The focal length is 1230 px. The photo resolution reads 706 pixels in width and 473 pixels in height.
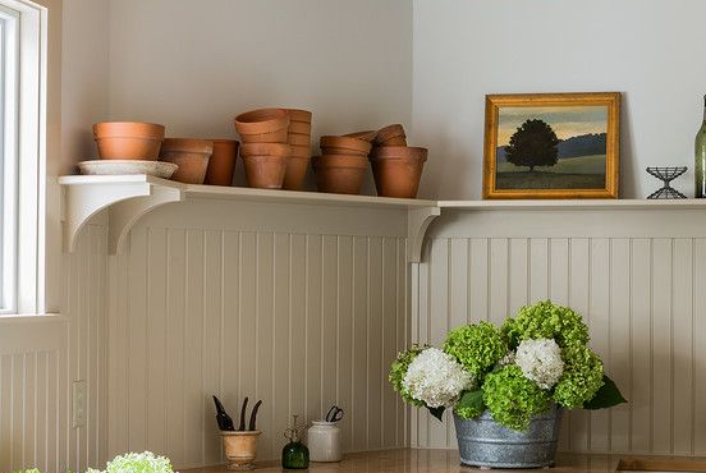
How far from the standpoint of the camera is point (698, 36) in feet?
12.4

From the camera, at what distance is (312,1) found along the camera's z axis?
12.2ft

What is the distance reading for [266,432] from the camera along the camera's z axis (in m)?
3.57

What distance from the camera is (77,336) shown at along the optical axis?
3.06 metres

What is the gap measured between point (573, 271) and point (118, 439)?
58.5 inches

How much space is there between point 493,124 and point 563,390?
0.95 m

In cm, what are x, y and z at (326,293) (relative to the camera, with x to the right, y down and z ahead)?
(-8, 17, 372)

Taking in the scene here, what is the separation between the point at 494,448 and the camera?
132 inches

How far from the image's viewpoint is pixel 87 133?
10.5ft

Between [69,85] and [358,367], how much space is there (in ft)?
4.19

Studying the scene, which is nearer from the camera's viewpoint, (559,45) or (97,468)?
(97,468)

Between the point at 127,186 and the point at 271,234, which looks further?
the point at 271,234

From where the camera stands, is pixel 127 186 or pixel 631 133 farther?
pixel 631 133

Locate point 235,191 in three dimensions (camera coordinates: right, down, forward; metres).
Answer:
(-0.31, -0.12, 3.25)

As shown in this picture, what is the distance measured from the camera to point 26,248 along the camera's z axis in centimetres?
288

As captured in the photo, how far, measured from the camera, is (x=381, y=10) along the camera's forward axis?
3.86 metres

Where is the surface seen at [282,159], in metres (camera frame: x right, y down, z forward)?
(-0.19, -0.21, 3.37)

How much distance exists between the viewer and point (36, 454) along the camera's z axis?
287cm

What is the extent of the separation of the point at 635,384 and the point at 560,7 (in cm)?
119

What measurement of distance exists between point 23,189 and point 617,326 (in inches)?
73.3

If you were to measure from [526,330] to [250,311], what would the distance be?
0.80 meters
